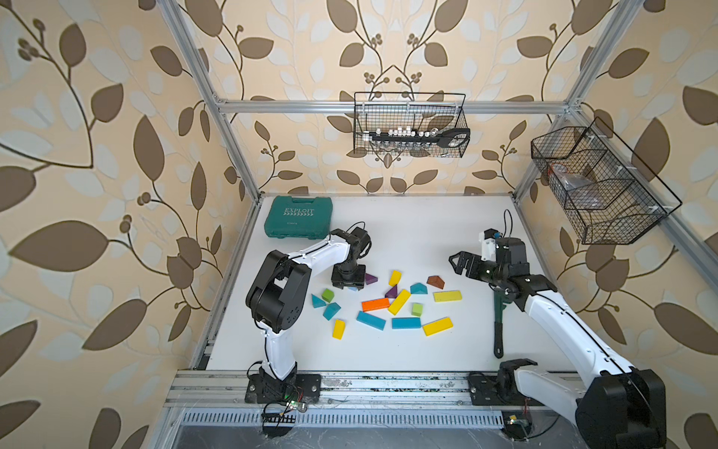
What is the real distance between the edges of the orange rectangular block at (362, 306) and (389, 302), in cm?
9.2
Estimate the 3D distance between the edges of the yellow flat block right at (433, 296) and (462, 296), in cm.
10.1
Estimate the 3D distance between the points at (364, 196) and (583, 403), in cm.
98.0
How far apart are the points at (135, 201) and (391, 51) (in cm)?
78.9
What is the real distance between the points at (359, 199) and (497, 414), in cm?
87.2
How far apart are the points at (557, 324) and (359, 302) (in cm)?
56.4
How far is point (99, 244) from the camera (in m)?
0.57
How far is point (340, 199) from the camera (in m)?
1.22
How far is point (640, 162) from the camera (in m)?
0.67
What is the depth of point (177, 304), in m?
0.78
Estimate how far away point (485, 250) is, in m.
0.76
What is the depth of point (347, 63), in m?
0.84
